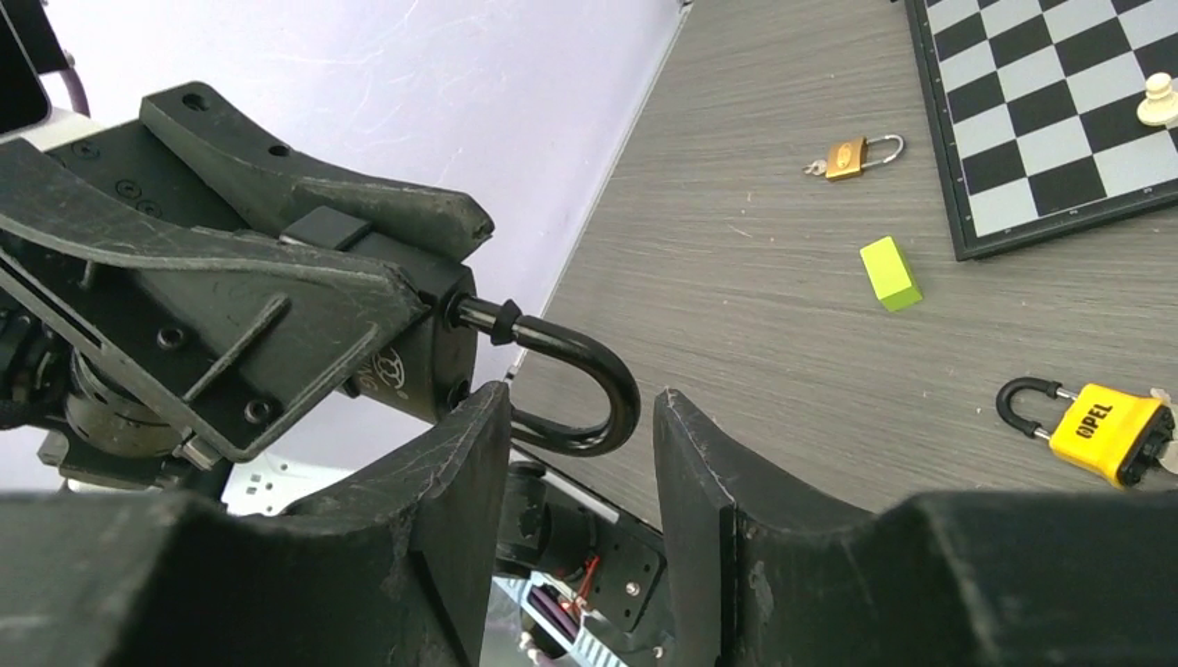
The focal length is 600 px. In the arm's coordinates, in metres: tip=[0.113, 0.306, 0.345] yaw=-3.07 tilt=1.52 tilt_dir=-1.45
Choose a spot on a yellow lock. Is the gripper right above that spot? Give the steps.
Yellow lock: at (1110, 438)
Going straight down, the gripper lands at: (623, 424)
Error right in the image ≈ 0.089 m
Error up in the image ≈ 0.064 m (as if seen from straight overhead; perspective puts the point's pixel below the landing spot)
Image right, in the arm's axes = (cos(yaw), sin(yaw)) = (cos(-3.07), sin(-3.07)) = (-0.997, -0.072)
Image up, in the arm's axes = (-sin(yaw), cos(yaw)) = (0.072, -0.997)
Move = error right × image right + error up × image up = 0.089 × (-0.997, -0.072) + 0.064 × (0.072, -0.997) = (-0.084, -0.070) m
Target = tip + move = (0.113, 0.306) + (-0.084, -0.070) = (0.029, 0.236) m
Distance to move = √((-0.084)² + (-0.070)²) = 0.109 m
Lined up (within 0.02 m)? 0.109 ≥ 0.02, so no
